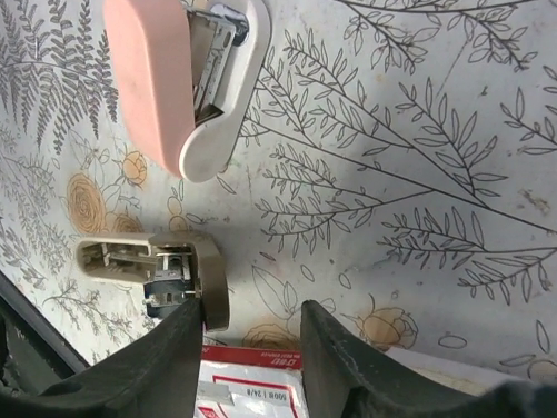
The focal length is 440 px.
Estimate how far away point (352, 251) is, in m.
0.149
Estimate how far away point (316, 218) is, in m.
0.155
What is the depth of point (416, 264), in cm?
13.6
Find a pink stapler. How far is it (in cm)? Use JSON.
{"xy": [186, 62], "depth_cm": 13.0}
